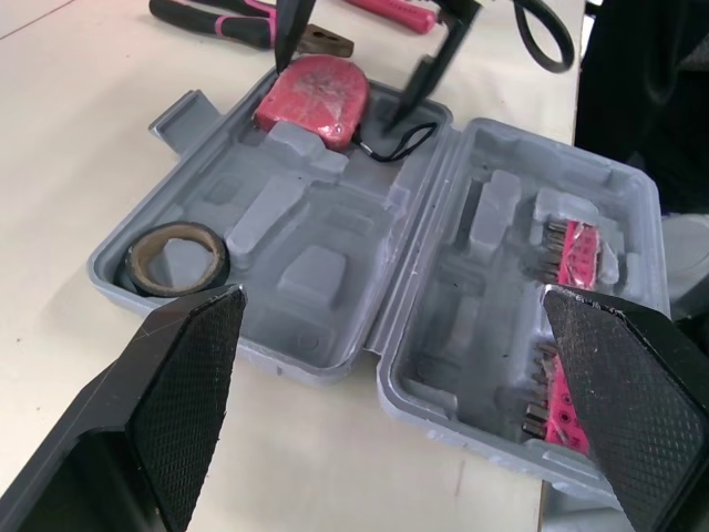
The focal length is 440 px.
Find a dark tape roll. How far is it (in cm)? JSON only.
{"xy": [149, 244], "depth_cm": 19.8}
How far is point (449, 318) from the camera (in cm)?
19.9
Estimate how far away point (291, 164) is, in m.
0.246
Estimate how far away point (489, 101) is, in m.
0.323
